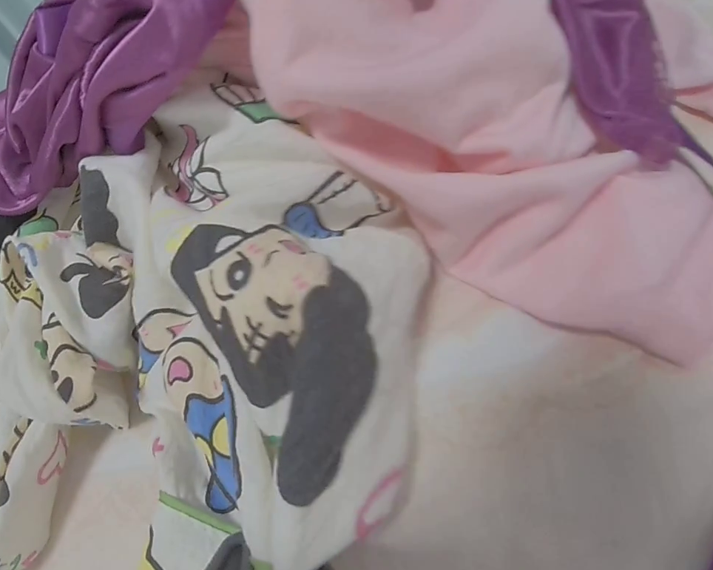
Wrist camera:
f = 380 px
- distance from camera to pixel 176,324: 0.103 m
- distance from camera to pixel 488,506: 0.079 m
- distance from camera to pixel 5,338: 0.094 m
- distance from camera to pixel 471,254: 0.113 m
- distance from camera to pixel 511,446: 0.086 m
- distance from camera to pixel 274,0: 0.083 m
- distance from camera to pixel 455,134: 0.094 m
